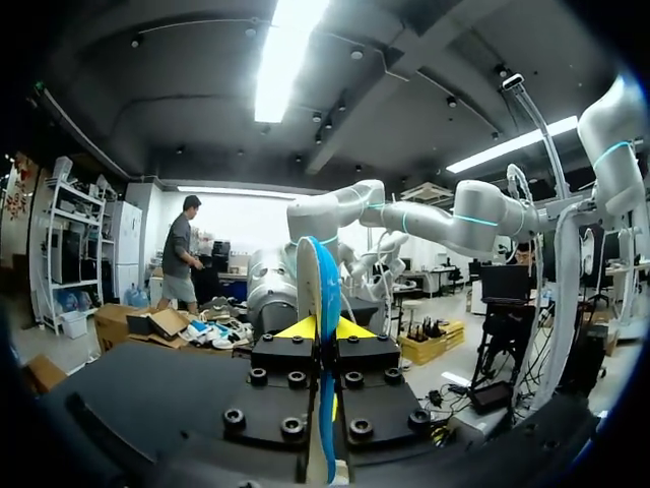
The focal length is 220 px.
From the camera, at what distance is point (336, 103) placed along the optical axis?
280.0 cm

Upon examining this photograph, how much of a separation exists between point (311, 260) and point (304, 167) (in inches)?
192.73

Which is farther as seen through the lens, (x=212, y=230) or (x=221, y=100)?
(x=212, y=230)

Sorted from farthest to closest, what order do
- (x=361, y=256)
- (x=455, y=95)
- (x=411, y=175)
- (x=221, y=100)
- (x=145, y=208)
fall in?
1. (x=411, y=175)
2. (x=145, y=208)
3. (x=221, y=100)
4. (x=455, y=95)
5. (x=361, y=256)

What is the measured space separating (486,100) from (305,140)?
11.054 ft

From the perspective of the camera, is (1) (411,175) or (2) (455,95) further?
(1) (411,175)

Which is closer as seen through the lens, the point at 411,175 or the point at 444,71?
the point at 444,71

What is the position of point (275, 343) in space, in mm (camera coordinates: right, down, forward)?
(-24, 48, 88)

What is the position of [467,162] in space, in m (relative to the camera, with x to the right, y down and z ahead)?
(2.237, -1.216, 2.733)

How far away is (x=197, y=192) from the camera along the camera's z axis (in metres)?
4.304

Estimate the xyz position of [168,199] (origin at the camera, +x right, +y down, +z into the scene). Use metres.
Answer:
(-3.789, -0.922, 4.030)

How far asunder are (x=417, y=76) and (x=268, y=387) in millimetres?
3286

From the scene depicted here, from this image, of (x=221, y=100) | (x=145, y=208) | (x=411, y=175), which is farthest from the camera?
(x=411, y=175)

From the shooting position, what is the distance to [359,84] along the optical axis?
2.251 m

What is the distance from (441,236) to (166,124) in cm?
455.5

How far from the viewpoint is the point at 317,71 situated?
216.7cm

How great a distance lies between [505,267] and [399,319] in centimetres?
144.1

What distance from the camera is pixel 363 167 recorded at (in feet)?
16.513

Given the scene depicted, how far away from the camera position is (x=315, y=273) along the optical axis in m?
0.121

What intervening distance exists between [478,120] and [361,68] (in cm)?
233.2

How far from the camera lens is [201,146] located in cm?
376.8

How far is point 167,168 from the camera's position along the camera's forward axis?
366.4 cm

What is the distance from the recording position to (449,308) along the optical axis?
3.886 meters
